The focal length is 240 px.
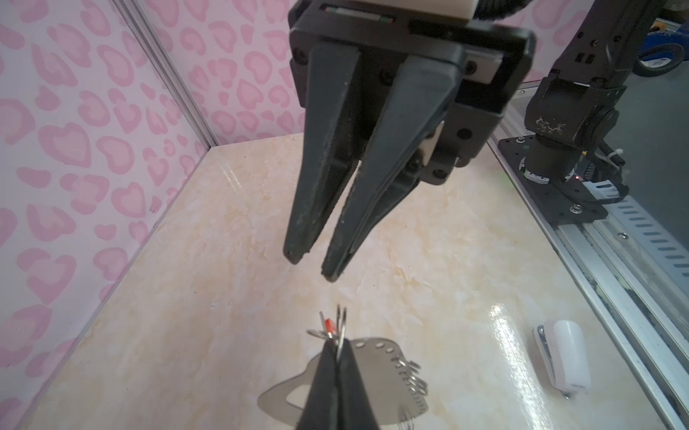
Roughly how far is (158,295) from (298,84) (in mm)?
439

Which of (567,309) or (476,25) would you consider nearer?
(476,25)

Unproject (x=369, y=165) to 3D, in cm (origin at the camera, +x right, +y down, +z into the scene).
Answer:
(1.2, -1.6, 8.5)

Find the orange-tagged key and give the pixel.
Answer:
(330,325)

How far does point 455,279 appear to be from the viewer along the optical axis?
325mm

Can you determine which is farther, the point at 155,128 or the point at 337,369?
the point at 155,128

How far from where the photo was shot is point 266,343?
318mm

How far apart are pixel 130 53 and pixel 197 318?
571 millimetres

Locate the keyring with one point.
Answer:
(411,366)

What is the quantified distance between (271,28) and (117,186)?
0.463 metres

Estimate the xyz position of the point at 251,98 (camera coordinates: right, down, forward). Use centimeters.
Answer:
(-23.3, -30.3, 67.2)

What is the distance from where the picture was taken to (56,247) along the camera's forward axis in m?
0.388

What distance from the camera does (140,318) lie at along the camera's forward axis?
0.382 meters

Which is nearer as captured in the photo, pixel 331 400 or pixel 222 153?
pixel 331 400

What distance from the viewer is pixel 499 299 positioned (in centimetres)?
29.8

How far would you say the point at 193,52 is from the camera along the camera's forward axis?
598mm

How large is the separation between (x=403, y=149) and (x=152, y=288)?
49.4cm

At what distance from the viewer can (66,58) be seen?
1.383ft

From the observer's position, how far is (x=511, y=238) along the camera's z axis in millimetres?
347
